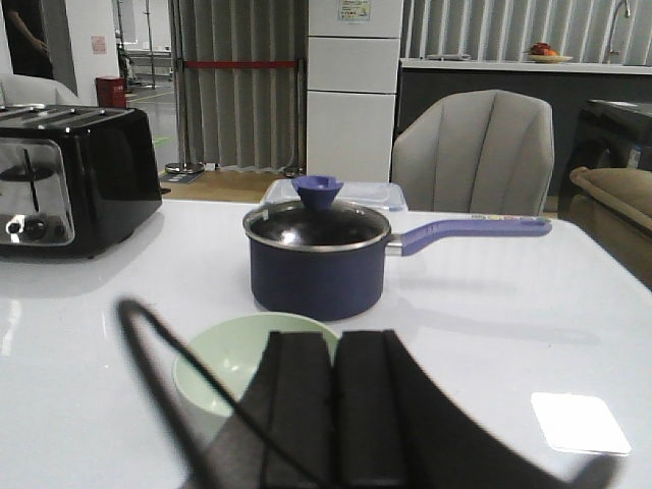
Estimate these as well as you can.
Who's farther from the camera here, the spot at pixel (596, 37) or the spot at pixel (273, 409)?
The spot at pixel (596, 37).
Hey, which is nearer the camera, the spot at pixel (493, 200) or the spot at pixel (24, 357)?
The spot at pixel (24, 357).
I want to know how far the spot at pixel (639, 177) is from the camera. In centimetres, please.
About 144cm.
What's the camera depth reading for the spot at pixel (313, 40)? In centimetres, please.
About 312cm.
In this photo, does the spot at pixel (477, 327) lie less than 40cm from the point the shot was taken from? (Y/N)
N.
